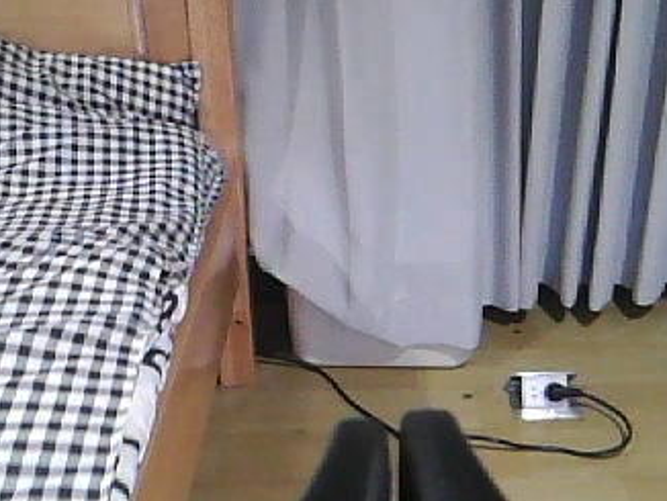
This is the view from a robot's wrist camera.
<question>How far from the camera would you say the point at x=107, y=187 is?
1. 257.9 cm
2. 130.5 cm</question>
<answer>2</answer>
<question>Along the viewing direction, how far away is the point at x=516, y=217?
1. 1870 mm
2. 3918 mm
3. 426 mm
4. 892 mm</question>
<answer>1</answer>
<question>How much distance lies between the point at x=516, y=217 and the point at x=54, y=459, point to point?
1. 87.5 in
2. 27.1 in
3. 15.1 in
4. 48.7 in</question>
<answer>4</answer>
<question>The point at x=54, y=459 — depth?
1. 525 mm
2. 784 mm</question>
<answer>2</answer>
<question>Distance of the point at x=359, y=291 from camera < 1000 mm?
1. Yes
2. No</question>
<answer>2</answer>
